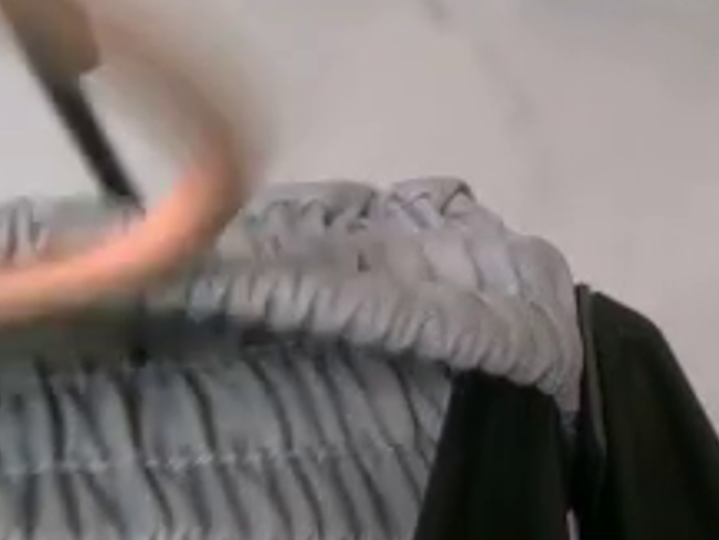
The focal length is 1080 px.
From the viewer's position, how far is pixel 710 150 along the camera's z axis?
1.20 metres

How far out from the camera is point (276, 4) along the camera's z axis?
1395mm

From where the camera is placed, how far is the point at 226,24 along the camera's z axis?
1.39 meters

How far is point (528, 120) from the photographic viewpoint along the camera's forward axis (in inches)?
49.46

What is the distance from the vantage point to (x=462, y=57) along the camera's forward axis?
4.312 feet

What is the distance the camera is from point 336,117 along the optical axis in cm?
129.3

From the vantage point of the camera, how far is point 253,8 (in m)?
1.40
